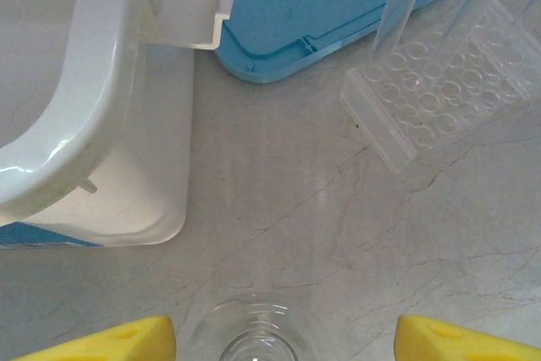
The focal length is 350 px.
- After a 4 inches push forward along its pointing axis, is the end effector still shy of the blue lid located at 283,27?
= Yes.
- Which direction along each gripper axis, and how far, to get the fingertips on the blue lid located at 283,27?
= Right by 0.1 inches, up by 2.9 inches, forward by 10.0 inches.
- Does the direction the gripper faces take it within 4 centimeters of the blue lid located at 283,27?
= No.
